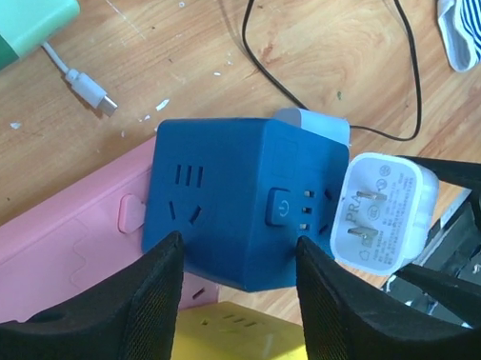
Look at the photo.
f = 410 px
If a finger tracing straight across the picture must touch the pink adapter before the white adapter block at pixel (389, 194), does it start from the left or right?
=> Left
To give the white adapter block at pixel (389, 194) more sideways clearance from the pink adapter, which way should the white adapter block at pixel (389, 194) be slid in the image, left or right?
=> Right
